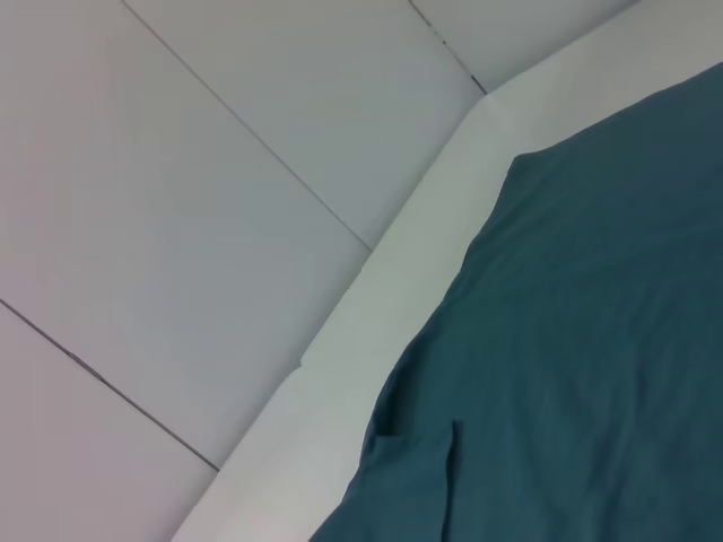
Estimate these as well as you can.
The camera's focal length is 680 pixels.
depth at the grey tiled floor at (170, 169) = 0.877 m
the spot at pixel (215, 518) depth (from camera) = 0.742 m
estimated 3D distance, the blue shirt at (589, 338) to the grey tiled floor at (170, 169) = 0.598 m
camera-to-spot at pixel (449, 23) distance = 1.102 m
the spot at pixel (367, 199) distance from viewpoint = 1.043 m
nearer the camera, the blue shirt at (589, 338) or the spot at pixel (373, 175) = the blue shirt at (589, 338)
